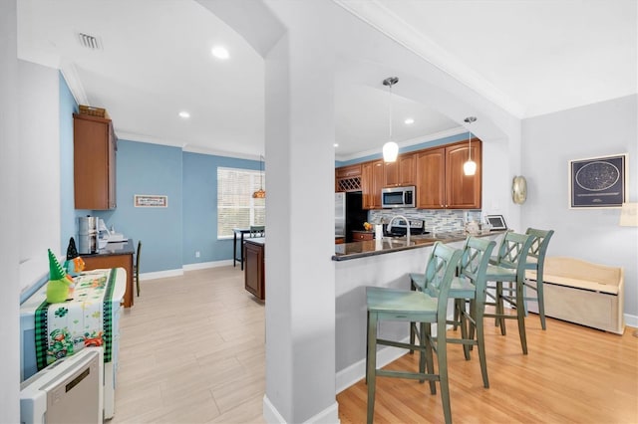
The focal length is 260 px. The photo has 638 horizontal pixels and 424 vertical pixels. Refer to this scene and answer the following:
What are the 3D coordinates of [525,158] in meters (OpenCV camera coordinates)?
(2.76, -0.71, 3.52)

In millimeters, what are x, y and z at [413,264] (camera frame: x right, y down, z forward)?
(860, 478, 2402)

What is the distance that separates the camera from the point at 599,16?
188 centimetres

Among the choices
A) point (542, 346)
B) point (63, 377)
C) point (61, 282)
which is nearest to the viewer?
point (63, 377)

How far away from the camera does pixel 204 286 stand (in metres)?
4.51

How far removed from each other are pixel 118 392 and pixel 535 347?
11.2ft

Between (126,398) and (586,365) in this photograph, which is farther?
(586,365)

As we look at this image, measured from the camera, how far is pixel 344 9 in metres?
1.61

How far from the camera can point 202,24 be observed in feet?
6.29

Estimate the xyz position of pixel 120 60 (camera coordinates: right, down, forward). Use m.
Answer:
(-1.81, -1.38, 2.39)

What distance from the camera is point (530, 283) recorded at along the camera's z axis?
3193mm

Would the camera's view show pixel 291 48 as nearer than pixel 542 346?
Yes

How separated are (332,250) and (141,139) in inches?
196

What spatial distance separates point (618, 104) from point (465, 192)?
178cm

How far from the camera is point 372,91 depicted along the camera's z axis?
3051mm

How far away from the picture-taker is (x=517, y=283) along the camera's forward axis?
7.94 ft

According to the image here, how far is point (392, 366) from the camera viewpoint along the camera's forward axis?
2131mm

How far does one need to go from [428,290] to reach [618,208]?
9.04ft

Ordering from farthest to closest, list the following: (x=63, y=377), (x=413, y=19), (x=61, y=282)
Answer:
(x=413, y=19) > (x=61, y=282) > (x=63, y=377)

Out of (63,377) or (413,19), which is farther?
(413,19)

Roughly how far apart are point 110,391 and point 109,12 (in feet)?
8.13

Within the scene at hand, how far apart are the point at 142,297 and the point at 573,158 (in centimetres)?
605

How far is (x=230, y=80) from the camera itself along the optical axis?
108 inches
